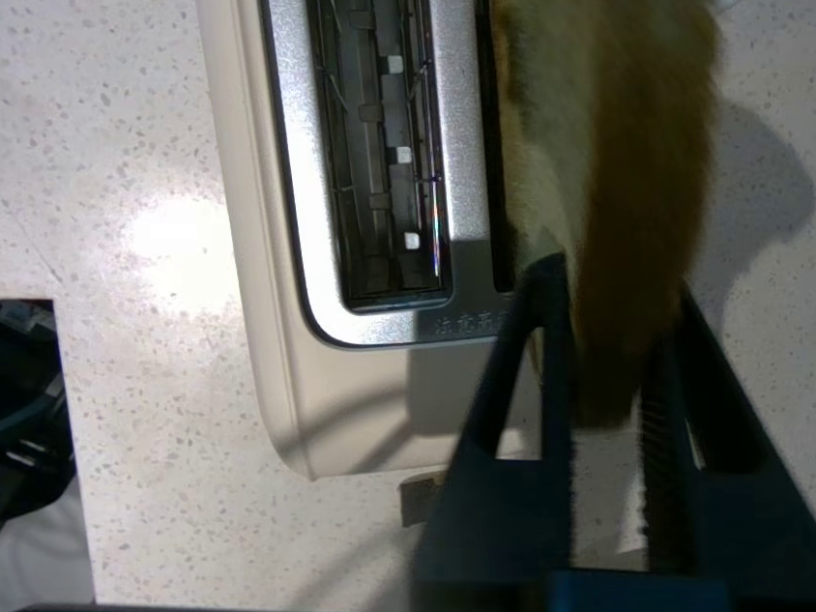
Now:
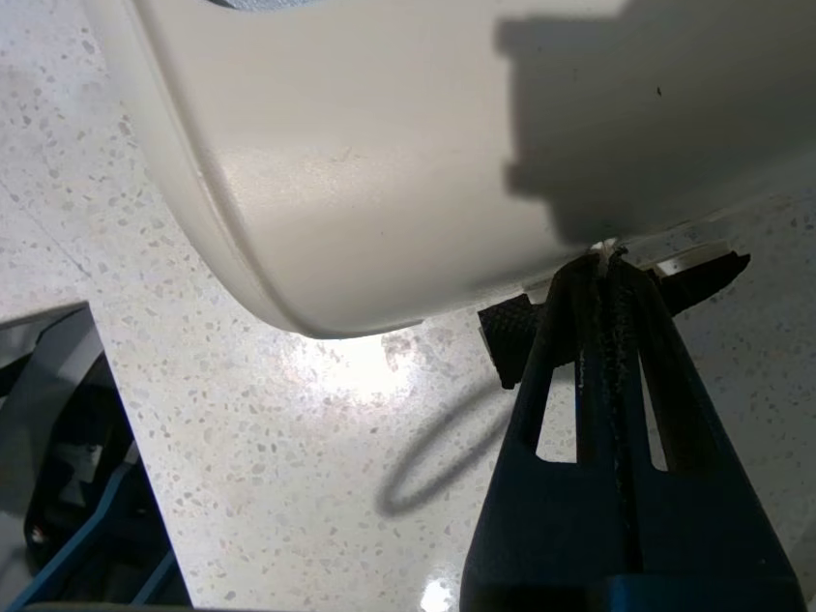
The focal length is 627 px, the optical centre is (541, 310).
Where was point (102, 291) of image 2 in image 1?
[68, 295]
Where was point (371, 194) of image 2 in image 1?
[379, 438]
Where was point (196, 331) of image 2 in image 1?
[146, 342]
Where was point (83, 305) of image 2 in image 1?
[47, 301]
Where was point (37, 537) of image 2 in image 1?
out of view
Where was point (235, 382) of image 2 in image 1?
[170, 387]
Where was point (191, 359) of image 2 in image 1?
[136, 363]
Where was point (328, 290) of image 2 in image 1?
[340, 469]
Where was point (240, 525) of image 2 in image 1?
[146, 495]
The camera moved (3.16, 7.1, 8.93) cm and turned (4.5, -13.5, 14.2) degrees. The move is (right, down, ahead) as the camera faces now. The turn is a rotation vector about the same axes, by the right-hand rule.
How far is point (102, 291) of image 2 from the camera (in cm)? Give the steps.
Match in image 1: (68, 295)
Lens distortion: small
With the camera's turn undone = (68, 295) rotated by (-4.5, 13.5, -14.2) degrees = (279, 428)
Disparity in x = 279 - 102 = 177 px
Pixels from centre = 279 - 541 = -262 px
Depth = (focal length * move right - pixels from centre * move ahead) / disparity = (627 * 3.16 - (-262) * 8.93) / 177 = (1981.32 - (-2339.66)) / 177 = 4320.98 / 177 = 24.4 cm
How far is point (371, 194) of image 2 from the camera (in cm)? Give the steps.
Match in image 1: (379, 438)
Lens distortion: small
With the camera's turn undone = (379, 438) rotated by (-4.5, 13.5, -14.2) degrees = (569, 504)
Disparity in y = 504 - 194 = 310 px
Pixels from centre = 504 - 310 = 194 px
Depth = (focal length * move down - pixels from centre * move ahead) / disparity = (627 * 7.1 - 194 * 8.93) / 310 = (4451.7 - 1732.42) / 310 = 2719.28 / 310 = 8.8 cm
